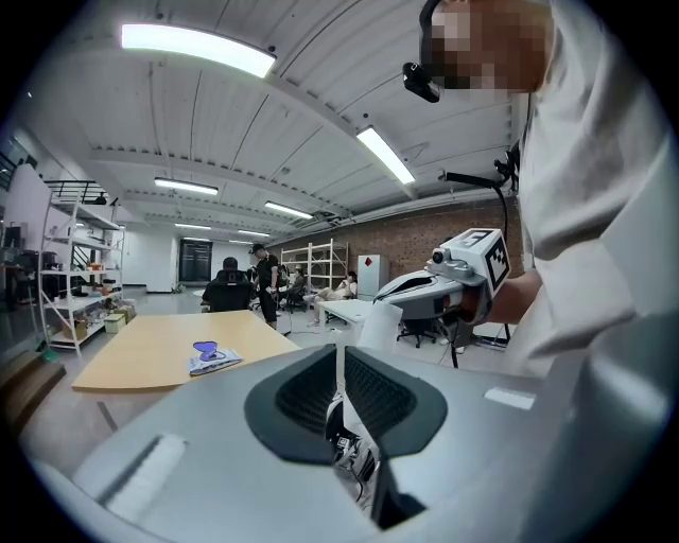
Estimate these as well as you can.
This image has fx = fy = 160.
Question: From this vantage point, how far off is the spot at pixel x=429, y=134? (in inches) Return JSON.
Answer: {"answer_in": 60.8}

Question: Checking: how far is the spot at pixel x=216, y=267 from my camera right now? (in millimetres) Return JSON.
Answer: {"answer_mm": 5095}

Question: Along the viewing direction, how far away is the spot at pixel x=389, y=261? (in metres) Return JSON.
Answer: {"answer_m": 3.759}

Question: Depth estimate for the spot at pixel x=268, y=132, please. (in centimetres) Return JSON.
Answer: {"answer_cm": 163.6}

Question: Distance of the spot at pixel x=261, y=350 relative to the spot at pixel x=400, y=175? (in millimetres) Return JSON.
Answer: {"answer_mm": 2590}

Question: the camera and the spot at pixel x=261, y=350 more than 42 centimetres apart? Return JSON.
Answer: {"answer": true}

